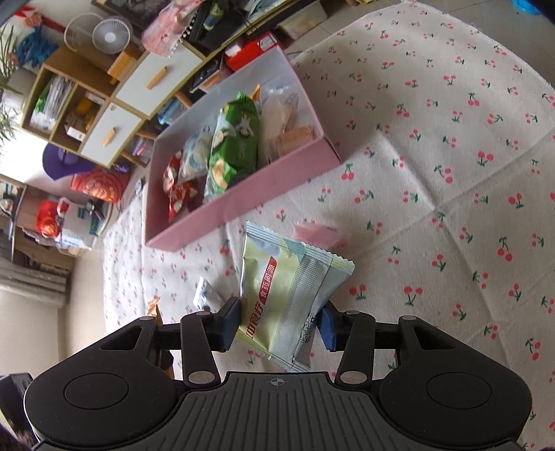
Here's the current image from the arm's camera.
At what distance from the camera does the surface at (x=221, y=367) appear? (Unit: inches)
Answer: around 10in
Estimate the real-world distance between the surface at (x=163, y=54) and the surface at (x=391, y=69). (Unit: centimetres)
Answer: around 91cm
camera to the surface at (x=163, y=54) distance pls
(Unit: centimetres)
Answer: around 73cm
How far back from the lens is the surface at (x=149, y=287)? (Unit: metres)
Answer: around 0.35m
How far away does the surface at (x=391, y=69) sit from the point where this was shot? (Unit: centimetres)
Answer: around 22cm
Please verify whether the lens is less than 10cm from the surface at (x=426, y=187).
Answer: nope
